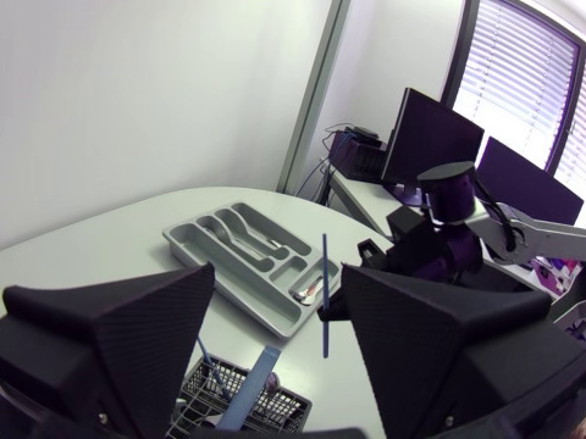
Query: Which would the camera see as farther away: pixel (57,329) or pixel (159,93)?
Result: Comparing how far pixel (57,329) and pixel (159,93) are from the camera, the farther is pixel (159,93).
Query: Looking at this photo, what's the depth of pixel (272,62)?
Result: In this image, the depth of pixel (272,62) is roughly 0.959 m.
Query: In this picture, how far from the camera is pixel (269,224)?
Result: Pixel (269,224) has a depth from the camera of 0.765 m.
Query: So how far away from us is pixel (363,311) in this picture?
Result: Measured from the camera, pixel (363,311) is 0.091 m away.
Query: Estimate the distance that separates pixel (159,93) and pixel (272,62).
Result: The 3D distance between pixel (159,93) and pixel (272,62) comes to 0.516 m.
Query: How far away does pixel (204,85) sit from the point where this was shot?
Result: From where the picture was taken, pixel (204,85) is about 0.752 m away.
